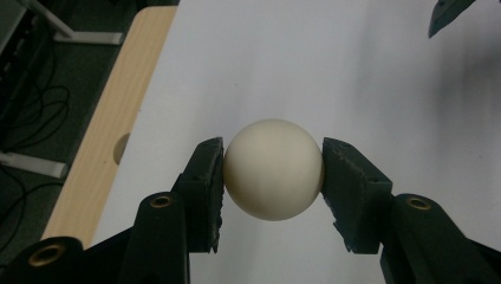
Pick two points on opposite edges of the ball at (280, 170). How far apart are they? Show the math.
True size ≈ 3.2 cm
Endpoints: (225, 170), (321, 170)
Size in pixels = 321 - 225 = 96 px
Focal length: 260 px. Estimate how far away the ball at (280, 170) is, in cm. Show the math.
Distance from the camera = focal length · true size / size in pixels = 260 · 3.2 / 96 = 8.7 cm
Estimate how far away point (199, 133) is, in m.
0.311
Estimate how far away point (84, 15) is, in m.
1.536
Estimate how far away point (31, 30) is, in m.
1.599
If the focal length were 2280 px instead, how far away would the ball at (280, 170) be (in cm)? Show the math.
Distance from the camera = focal length · true size / size in pixels = 2280 · 3.2 / 96 = 76.0 cm
